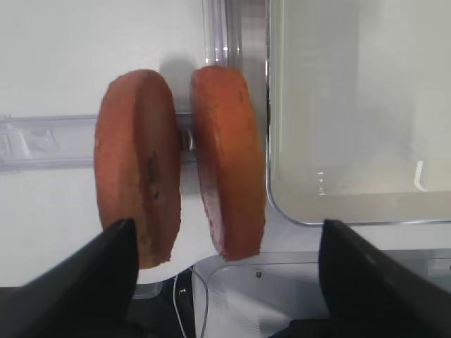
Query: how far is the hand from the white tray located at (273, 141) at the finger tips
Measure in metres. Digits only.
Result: 0.107
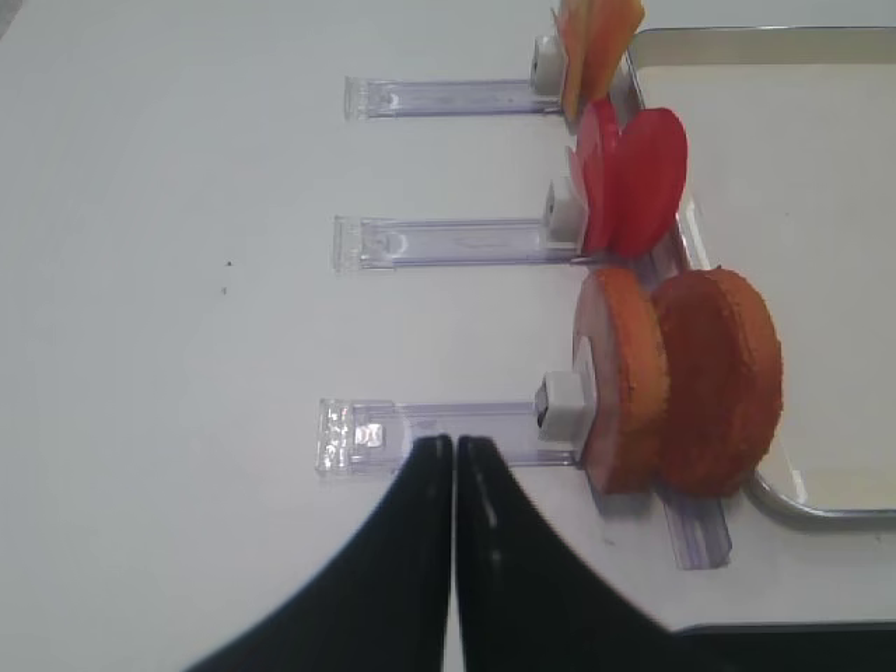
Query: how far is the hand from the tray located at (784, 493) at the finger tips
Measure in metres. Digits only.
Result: 0.268
